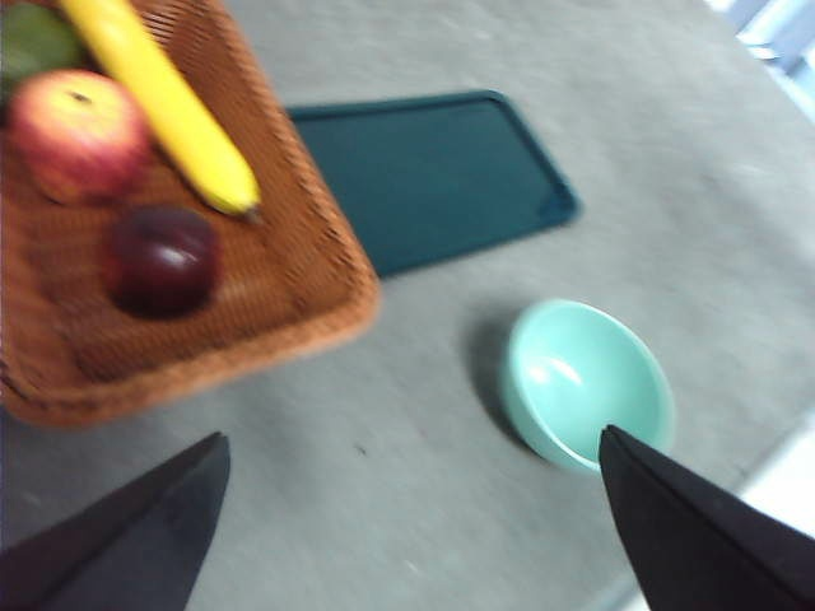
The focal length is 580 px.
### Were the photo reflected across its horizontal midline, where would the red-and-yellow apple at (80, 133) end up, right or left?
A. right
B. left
B

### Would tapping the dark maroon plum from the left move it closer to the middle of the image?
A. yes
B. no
A

